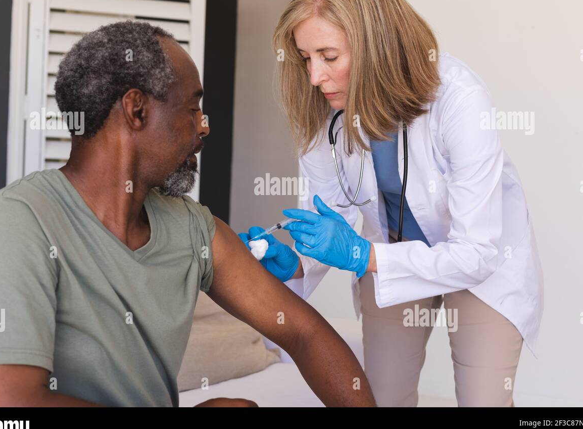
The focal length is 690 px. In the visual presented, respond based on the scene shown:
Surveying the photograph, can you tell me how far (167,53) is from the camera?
3.79 feet

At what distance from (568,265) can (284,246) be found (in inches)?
56.9

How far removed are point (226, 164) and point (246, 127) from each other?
1.21ft

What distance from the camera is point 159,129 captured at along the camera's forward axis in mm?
1148

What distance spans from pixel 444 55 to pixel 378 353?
699 mm

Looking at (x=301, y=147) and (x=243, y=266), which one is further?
(x=301, y=147)

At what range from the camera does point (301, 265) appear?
1.73 meters

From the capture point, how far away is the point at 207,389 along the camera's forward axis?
1814mm

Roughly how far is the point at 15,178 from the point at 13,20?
1.90ft

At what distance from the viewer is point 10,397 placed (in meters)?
0.84

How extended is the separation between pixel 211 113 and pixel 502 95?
5.56 ft

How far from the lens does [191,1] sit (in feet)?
8.80

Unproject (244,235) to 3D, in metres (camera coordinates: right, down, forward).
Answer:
(-0.11, 0.05, 1.61)

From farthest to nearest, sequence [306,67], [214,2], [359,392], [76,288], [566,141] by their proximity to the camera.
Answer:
[214,2] > [566,141] > [306,67] > [359,392] > [76,288]

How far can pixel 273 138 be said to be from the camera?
13.2ft

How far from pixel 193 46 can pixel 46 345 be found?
6.51 feet

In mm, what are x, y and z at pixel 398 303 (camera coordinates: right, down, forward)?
(230, 191, 1485)

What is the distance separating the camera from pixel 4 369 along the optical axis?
33.2 inches

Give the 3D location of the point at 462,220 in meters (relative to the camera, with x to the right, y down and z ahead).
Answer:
(0.35, 0.01, 1.41)

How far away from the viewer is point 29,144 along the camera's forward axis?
2559 mm

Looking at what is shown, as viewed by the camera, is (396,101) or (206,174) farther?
(206,174)

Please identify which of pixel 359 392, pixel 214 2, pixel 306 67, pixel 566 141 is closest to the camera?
pixel 359 392
